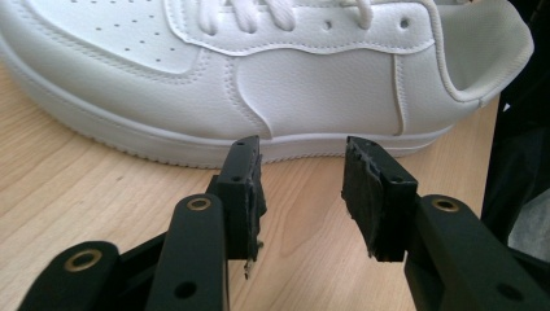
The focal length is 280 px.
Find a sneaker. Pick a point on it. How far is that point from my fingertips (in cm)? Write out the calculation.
Where the fingertips would meet: at (299, 174), depth ~ 11.4 cm
Sneaker: at (170, 77), depth ~ 11.4 cm
Ahead = object depth - fingertip depth = 11.4 - 11.4 = 0.0 cm
Right of the fingertips ~ -5.2 cm
Down from the fingertips ~ -3.9 cm
Distance = sqrt(ahead**2 + right**2 + down**2) = sqrt(0.0**2 + (-5.2)**2 + (-3.9)**2) = 6.5 cm
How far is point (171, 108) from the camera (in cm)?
11.9
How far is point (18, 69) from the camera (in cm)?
11.8
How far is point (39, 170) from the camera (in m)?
0.134
